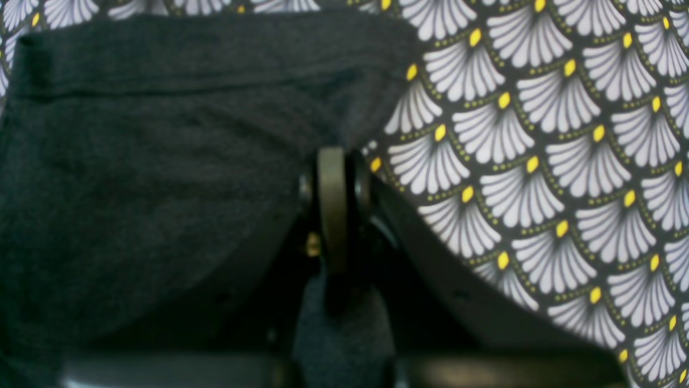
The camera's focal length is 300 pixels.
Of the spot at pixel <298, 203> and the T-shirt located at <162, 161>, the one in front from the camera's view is the spot at pixel <298, 203>.
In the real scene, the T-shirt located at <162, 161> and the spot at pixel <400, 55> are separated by 10 cm, point to point.
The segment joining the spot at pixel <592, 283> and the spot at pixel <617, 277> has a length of 1 cm.
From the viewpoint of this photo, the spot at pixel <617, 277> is 12 cm away.
